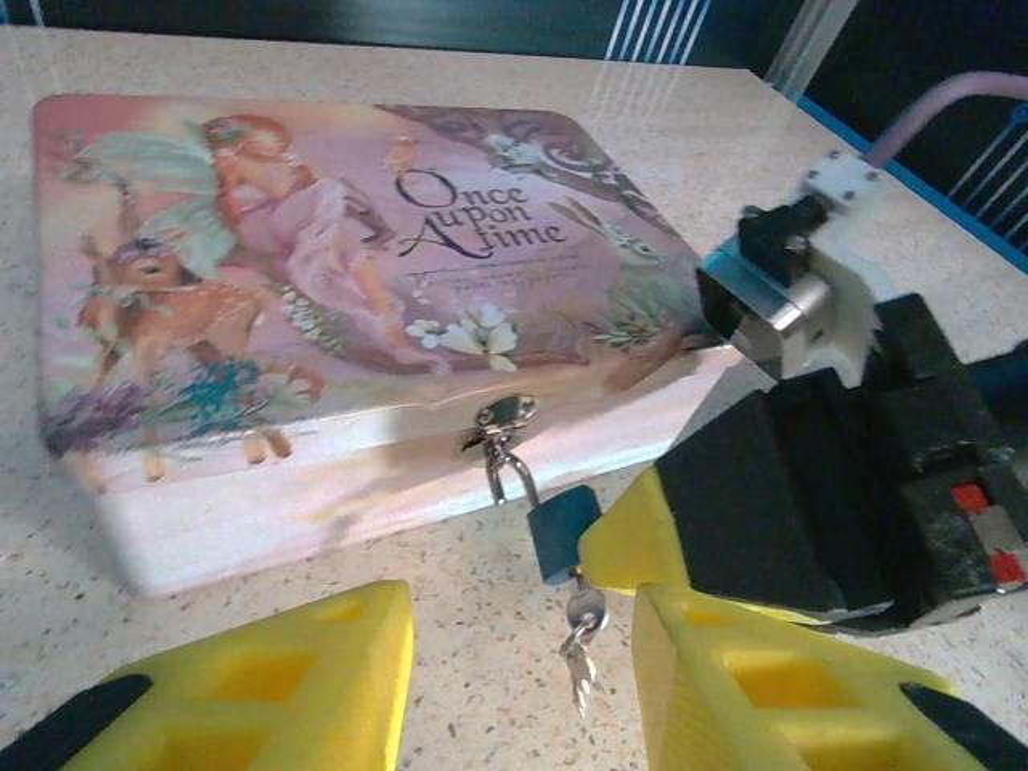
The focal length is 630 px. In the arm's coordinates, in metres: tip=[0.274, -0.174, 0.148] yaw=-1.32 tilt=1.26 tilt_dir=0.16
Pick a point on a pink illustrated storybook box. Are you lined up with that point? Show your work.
Pink illustrated storybook box: at (294, 293)
Spot straight below the gripper: (454, 717)
Gap right in the image ≈ -0.062 m
Gap up in the image ≈ 0.119 m
Image right, in the arm's axes = (cos(yaw), sin(yaw)) = (cos(-1.32), sin(-1.32)) = (0.248, -0.969)
Image up, in the arm's axes = (-sin(yaw), cos(yaw)) = (0.969, 0.248)
Move = gap right * image right + gap up * image up = -0.062 * (0.248, -0.969) + 0.119 * (0.969, 0.248) = (0.100, 0.090) m
Goal = tip + move = (0.274, -0.174) + (0.100, 0.090) = (0.374, -0.084) m
Length of the move = sqrt(0.100^2 + 0.090^2) = 0.135 m
Lined up (within 0.02 m)? 0.135 >= 0.02, so no
